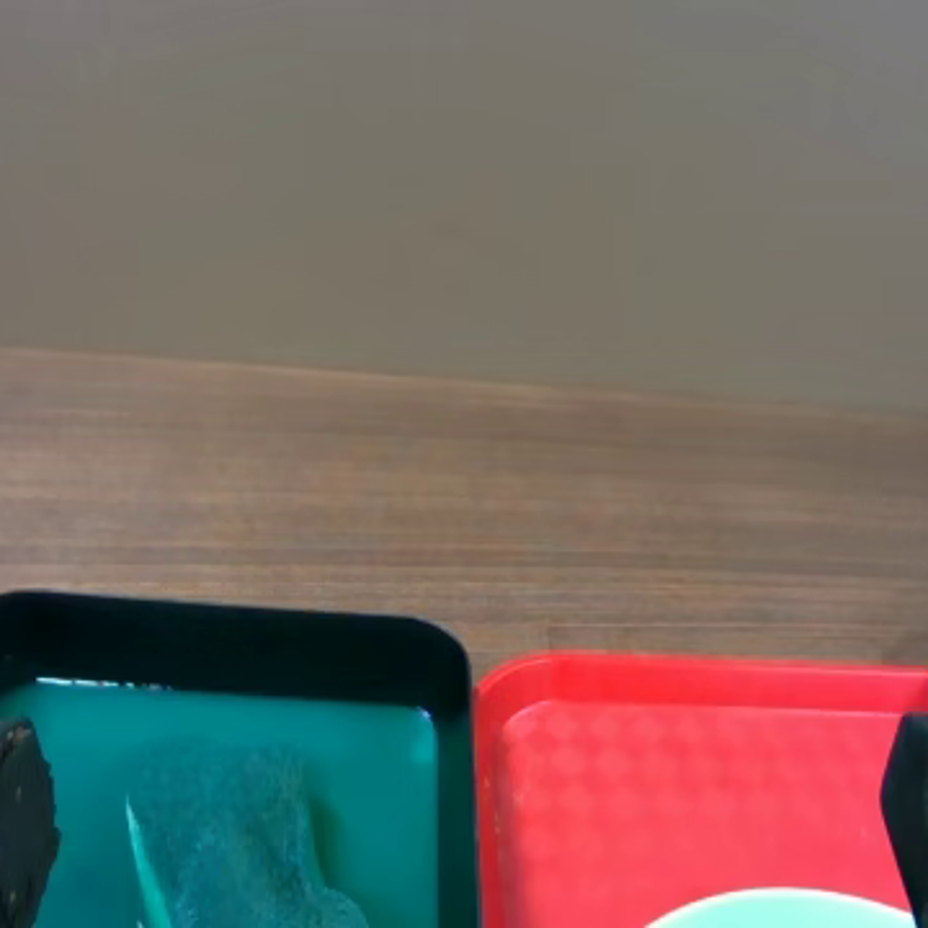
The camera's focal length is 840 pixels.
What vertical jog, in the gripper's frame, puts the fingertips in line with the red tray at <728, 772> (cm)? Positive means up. -17.4
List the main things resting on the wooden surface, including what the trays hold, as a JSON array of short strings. ["dark tray", "crumpled teal cloth-like item", "red tray", "pale green object with a curved edge"]
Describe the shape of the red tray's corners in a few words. Rounded corners
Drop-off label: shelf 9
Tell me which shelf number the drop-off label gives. The drop-off label gives shelf 9.
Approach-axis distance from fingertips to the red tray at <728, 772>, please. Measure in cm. 16.5
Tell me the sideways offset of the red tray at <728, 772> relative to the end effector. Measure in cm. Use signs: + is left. -9.9
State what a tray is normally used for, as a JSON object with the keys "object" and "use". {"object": "tray", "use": "holding or carrying items"}
